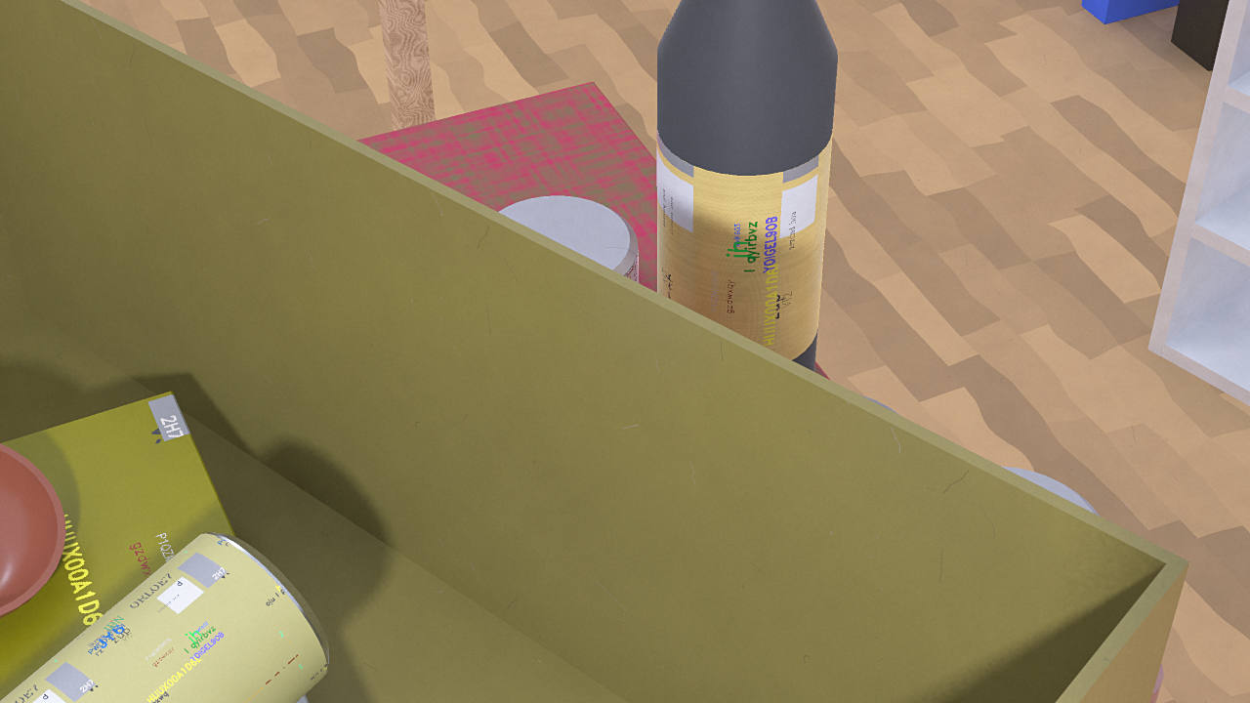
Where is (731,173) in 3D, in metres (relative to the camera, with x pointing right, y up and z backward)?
(0.045, 0.074, -0.755)

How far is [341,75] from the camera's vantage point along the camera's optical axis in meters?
2.398

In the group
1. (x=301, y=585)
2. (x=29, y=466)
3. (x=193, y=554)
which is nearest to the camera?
(x=193, y=554)

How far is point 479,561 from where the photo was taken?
0.751 meters

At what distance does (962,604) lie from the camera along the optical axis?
1.841 ft

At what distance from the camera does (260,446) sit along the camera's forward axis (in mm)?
831

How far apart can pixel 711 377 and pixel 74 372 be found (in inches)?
16.82

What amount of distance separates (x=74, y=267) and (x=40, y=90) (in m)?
0.104

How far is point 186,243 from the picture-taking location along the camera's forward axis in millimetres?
773

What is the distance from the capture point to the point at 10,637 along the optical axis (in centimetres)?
68.2

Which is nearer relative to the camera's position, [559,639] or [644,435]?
[644,435]

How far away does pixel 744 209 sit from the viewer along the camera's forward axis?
766 mm

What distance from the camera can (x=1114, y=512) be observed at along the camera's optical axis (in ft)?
5.834

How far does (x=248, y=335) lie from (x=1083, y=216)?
60.75 inches

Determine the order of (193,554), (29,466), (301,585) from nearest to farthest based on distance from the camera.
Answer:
(193,554)
(29,466)
(301,585)

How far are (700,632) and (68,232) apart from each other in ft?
1.225

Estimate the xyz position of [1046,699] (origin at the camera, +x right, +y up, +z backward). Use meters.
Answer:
(0.130, -0.108, -0.559)

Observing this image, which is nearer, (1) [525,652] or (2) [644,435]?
(2) [644,435]

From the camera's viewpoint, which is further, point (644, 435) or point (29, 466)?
point (29, 466)

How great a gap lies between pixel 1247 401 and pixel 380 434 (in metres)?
1.367

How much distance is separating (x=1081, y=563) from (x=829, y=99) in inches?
11.55

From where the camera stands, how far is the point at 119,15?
252.4 centimetres

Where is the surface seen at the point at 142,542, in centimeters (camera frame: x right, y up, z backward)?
(-19.2, -7.6, -71.8)
